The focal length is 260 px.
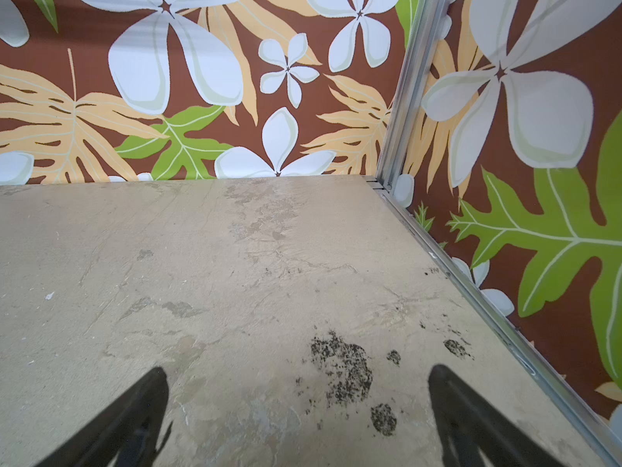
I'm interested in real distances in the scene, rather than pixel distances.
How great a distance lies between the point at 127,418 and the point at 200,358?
147mm

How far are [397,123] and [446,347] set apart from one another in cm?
37.1

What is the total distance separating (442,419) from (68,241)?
38.5 centimetres

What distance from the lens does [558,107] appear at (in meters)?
0.267

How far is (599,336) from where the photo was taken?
25.0 centimetres

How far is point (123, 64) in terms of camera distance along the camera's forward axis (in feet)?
1.170

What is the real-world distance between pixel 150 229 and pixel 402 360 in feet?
1.036

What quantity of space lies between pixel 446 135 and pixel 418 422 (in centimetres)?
36.7

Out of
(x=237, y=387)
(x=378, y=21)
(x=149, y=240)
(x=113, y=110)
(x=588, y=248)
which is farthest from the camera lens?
(x=378, y=21)

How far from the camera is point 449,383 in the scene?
8.7cm

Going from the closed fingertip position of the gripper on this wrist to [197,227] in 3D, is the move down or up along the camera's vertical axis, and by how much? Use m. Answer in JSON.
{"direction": "up", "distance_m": 0.058}

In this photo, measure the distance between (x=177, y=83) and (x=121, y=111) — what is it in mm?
96

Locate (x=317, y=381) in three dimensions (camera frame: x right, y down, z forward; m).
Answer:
(0.004, 0.107, 0.203)

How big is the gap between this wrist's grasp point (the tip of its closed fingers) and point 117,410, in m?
0.055

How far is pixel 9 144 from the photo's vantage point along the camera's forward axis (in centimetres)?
37.1

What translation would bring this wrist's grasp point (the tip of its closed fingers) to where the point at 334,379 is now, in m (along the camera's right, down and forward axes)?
(0.023, 0.056, 0.111)

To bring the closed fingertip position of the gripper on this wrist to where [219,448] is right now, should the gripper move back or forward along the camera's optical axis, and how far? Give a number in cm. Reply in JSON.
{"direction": "forward", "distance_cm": 6.9}

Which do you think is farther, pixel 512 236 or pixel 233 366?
pixel 512 236

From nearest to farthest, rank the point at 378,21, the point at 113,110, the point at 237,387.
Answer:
1. the point at 237,387
2. the point at 113,110
3. the point at 378,21

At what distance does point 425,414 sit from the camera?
0.642 ft

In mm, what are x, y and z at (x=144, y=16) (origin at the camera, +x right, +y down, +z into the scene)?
(-224, -271, 336)

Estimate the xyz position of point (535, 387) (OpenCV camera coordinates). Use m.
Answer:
(0.178, 0.115, 0.221)

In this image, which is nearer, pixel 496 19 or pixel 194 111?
pixel 496 19

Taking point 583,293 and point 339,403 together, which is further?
point 583,293

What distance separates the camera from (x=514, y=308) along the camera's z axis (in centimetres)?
32.7

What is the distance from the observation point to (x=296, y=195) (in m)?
0.425

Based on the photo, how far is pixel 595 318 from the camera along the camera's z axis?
251 millimetres
